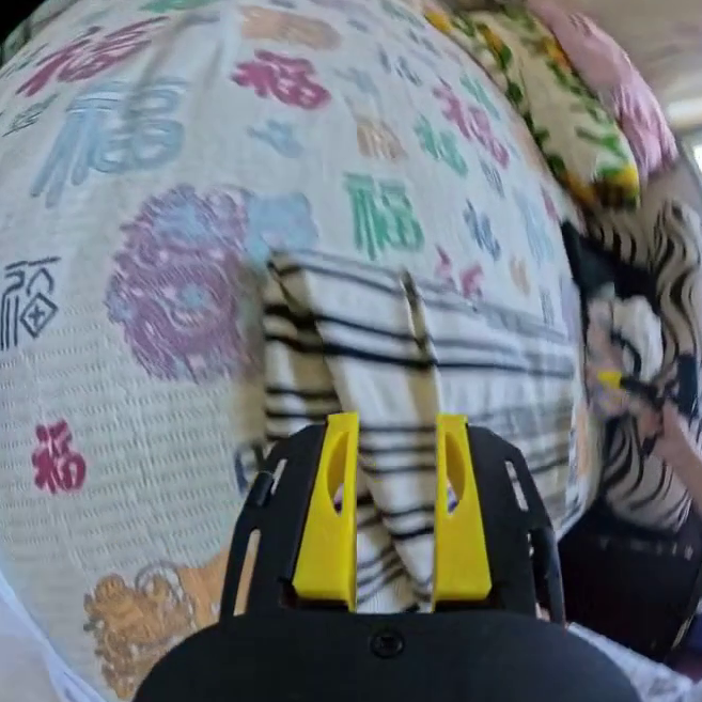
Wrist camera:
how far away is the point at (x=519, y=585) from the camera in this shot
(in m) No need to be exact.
0.05m
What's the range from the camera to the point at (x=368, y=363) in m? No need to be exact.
0.23m
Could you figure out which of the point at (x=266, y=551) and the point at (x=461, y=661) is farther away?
the point at (x=266, y=551)
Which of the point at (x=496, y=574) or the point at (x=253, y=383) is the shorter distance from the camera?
the point at (x=496, y=574)
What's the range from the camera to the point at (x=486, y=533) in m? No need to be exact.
0.06m
